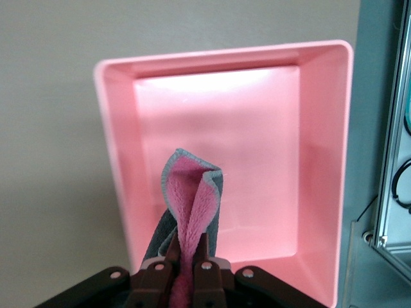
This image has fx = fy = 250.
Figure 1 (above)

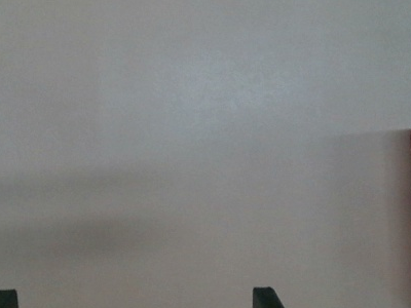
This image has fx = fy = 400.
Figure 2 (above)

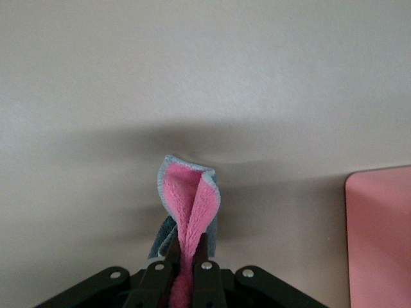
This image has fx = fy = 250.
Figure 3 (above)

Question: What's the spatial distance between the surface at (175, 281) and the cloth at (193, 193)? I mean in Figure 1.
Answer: About 59 mm.

